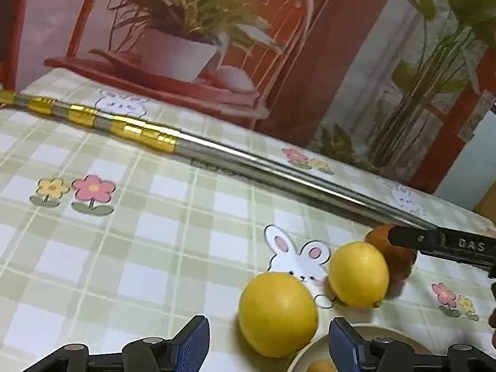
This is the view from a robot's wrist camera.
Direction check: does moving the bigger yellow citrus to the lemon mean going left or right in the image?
Right.
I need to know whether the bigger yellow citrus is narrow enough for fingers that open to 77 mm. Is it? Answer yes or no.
Yes.
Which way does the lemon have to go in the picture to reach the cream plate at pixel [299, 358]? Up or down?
Down.
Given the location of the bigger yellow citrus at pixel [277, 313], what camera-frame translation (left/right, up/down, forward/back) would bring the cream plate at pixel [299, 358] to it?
Left: 14 mm, then up: 30 mm, then back: 1 mm.
